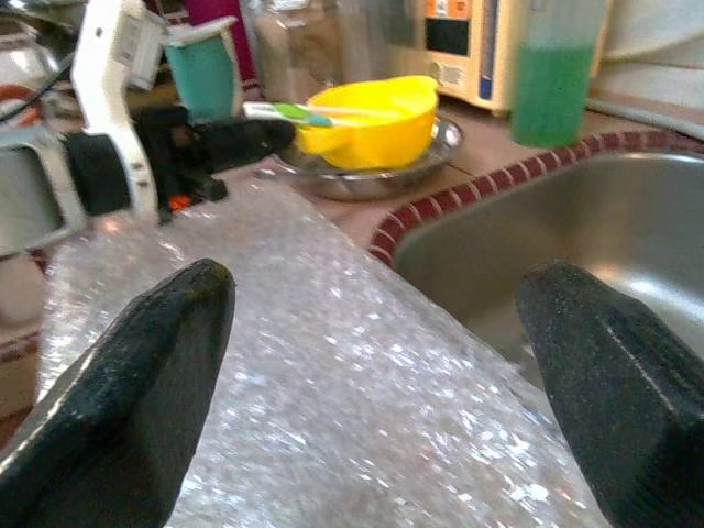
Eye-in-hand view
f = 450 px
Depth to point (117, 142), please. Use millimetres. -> 235 mm
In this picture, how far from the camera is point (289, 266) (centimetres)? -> 24.2 cm
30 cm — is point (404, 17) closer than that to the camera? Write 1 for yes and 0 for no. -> 0
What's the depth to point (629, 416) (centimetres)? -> 6.5 cm
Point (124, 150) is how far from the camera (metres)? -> 0.236 m
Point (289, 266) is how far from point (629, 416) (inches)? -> 7.6 in
